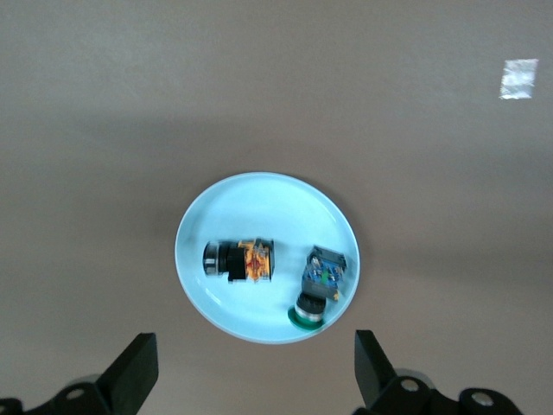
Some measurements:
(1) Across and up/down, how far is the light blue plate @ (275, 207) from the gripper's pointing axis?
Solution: Right: 0.2 inches, up: 2.0 inches
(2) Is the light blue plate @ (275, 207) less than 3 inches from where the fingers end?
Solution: No
